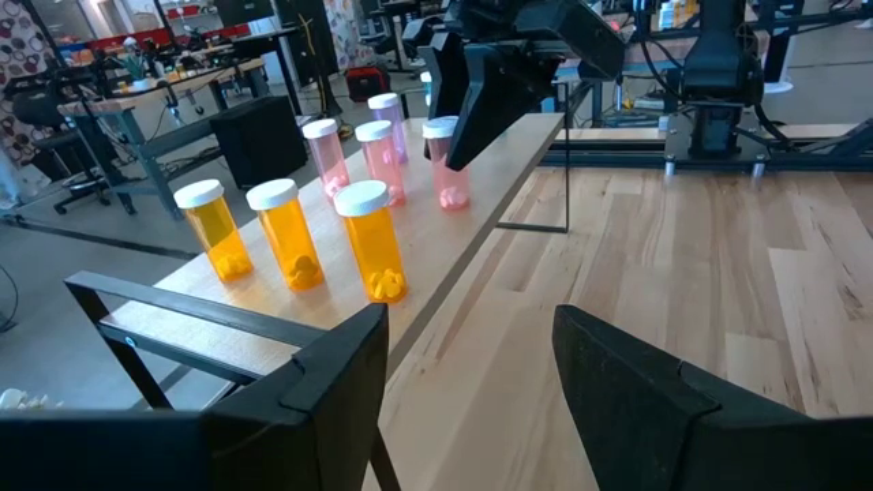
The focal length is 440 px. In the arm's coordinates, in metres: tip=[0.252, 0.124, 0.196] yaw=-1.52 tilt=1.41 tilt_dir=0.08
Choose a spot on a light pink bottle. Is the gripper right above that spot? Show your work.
Light pink bottle: at (438, 130)
Going straight down, the gripper lands: below the picture
Offset right in the picture ≈ -0.012 m
Offset up in the picture ≈ 0.216 m
Picture right, in the arm's axes = (cos(yaw), sin(yaw)) = (cos(-1.52), sin(-1.52)) = (0.051, -0.999)
Picture up, in the arm's axes = (-sin(yaw), cos(yaw)) = (0.999, 0.051)
Move = offset right × picture right + offset up × picture up = -0.012 × (0.051, -0.999) + 0.216 × (0.999, 0.051) = (0.215, 0.023) m
Goal = tip + move = (0.252, 0.124) + (0.215, 0.023) = (0.467, 0.147) m
Length of the move = √(0.215² + 0.023²) = 0.216 m
Lined up (within 0.02 m)? 0.216 ≥ 0.02, so no
